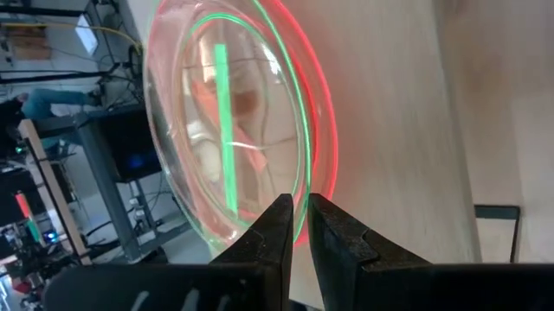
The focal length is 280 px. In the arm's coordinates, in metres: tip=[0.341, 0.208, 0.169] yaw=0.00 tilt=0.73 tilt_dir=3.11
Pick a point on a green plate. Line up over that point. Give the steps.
Green plate: pixel (229, 130)
Spot straight below the gripper: (335, 189)
Gap right in the picture: about -0.064 m
Gap up in the picture: about 0.019 m
Picture right, in the arm's axes = (cos(yaw), sin(yaw)) = (cos(0.00), sin(0.00)) = (1.000, 0.000)
Picture up, in the arm's axes = (-sin(yaw), cos(yaw)) = (0.000, 1.000)
Move = gap right * picture right + gap up * picture up = -0.064 * (1.000, 0.000) + 0.019 * (0.000, 1.000) = (-0.064, 0.019) m
Target = tip + move = (0.341, 0.208) + (-0.064, 0.019) = (0.277, 0.227) m
Length of the move = sqrt((-0.064)^2 + 0.019^2) = 0.067 m
Already lined up (within 0.02 m)? 0.067 >= 0.02, so no
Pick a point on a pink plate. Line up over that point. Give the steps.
Pink plate: pixel (322, 122)
Spot straight below the gripper: (335, 189)
Gap right in the picture: about -0.007 m
Gap up in the picture: about 0.030 m
Picture right, in the arm's axes = (cos(yaw), sin(yaw)) = (cos(0.00), sin(0.00)) = (1.000, 0.000)
Picture up, in the arm's axes = (-sin(yaw), cos(yaw)) = (0.000, 1.000)
Move = gap right * picture right + gap up * picture up = -0.007 * (1.000, 0.000) + 0.030 * (0.000, 1.000) = (-0.007, 0.030) m
Target = tip + move = (0.341, 0.208) + (-0.007, 0.030) = (0.334, 0.238) m
Length of the move = sqrt((-0.007)^2 + 0.030^2) = 0.031 m
Already lined up (within 0.02 m)? 0.031 >= 0.02, so no
